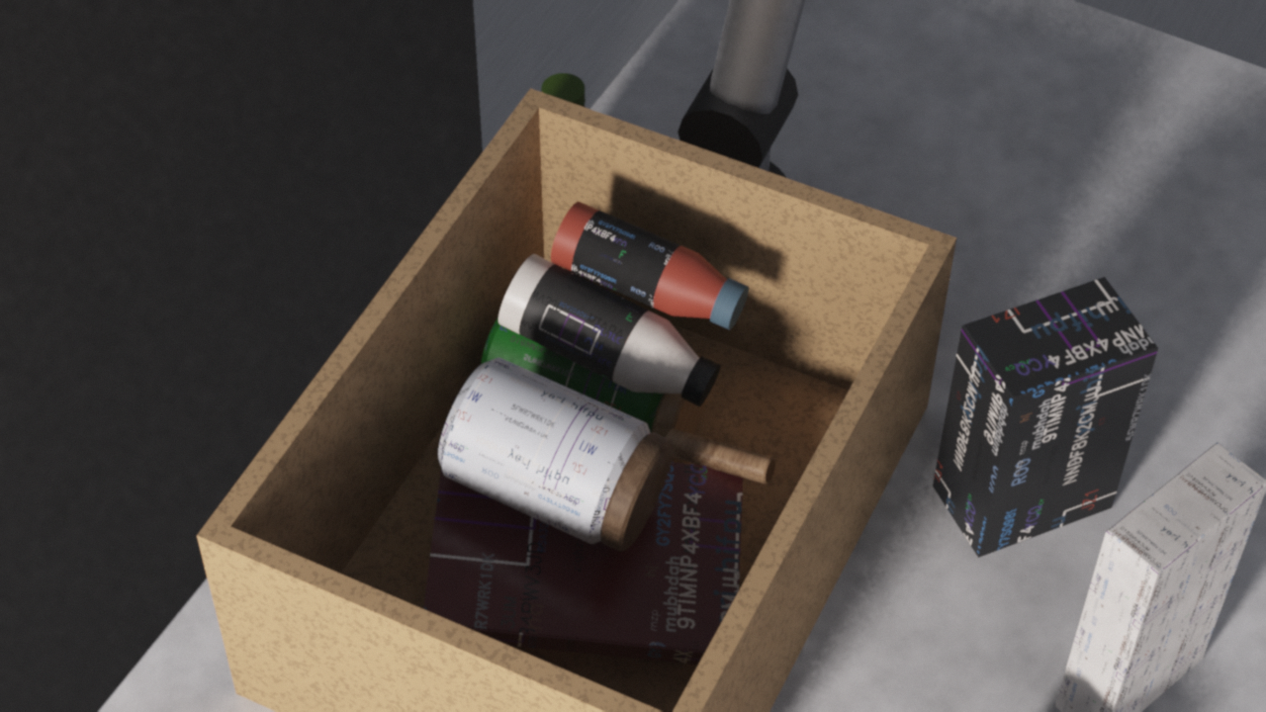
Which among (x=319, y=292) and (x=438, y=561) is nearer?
(x=438, y=561)

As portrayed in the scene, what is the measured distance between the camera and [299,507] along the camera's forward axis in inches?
52.96

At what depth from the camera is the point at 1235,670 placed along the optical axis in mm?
1407

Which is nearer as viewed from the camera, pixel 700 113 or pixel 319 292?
pixel 700 113

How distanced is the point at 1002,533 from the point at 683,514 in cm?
21.0

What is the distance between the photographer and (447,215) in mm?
1417

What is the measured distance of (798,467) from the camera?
59.10 inches

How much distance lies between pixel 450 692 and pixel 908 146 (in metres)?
0.638

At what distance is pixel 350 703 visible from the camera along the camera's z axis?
1.327 metres

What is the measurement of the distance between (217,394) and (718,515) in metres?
0.765

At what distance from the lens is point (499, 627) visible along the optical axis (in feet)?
4.426

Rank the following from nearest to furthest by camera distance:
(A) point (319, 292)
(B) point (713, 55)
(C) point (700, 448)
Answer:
(C) point (700, 448), (B) point (713, 55), (A) point (319, 292)

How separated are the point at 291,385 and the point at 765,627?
38.78 inches

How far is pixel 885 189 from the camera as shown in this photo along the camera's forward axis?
166.8 centimetres

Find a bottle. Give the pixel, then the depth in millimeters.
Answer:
[603,332], 1420 millimeters

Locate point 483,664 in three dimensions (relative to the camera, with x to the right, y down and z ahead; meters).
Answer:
(-0.081, 0.166, 1.215)

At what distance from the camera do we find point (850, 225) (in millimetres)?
1424

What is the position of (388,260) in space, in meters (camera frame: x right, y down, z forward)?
(-0.244, -0.095, 2.250)
